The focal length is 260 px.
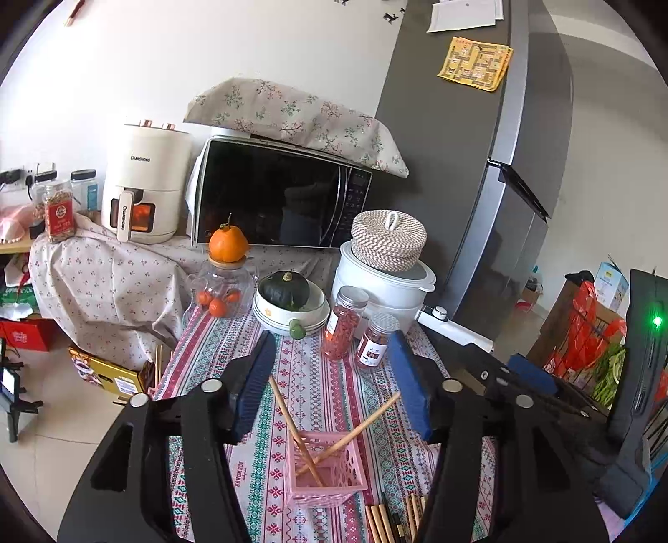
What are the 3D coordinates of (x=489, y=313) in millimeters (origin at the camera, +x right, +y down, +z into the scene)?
(639, 168, 909)

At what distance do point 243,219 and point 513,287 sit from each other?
44.52 inches

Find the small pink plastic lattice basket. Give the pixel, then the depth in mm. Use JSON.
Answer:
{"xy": [324, 470], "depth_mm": 241}

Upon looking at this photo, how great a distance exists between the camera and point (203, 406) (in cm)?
6.5

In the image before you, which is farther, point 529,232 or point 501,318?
point 501,318

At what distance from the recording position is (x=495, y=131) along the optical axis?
1.737 ft

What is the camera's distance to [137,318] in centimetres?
53.0

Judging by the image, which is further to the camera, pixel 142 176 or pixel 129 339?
pixel 129 339

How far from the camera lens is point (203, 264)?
542 mm

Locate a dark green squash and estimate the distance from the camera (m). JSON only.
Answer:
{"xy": [285, 290], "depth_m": 0.529}

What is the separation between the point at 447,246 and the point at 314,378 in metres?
0.521

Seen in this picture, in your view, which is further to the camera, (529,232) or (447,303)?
(529,232)

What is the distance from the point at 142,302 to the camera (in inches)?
20.50

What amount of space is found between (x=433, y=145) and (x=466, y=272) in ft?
1.366

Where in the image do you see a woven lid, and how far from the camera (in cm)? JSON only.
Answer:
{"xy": [388, 242], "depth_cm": 47.9}

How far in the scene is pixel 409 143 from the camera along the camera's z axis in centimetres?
79.2

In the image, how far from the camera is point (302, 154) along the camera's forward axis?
0.575 m

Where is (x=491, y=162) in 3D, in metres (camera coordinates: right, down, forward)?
(0.428, -0.300, 0.558)

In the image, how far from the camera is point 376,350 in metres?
0.474

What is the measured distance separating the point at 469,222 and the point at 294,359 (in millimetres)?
573
